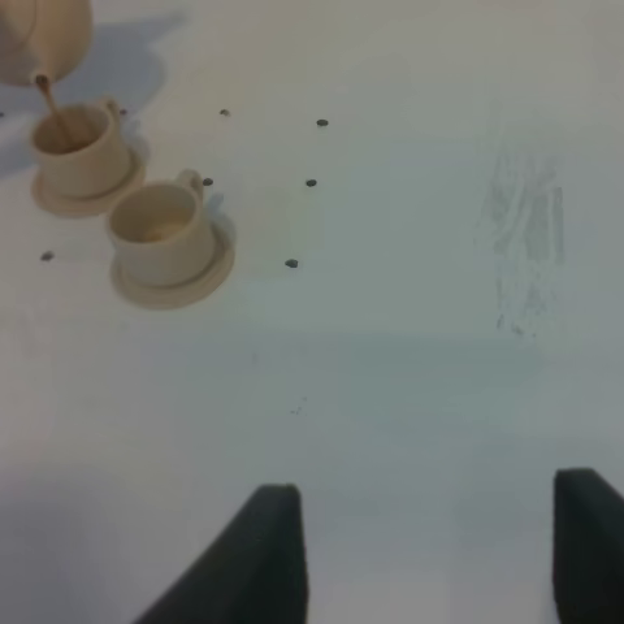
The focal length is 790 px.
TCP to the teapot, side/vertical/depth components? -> 20.3 cm to the left, 4.1 cm up, 39.9 cm forward
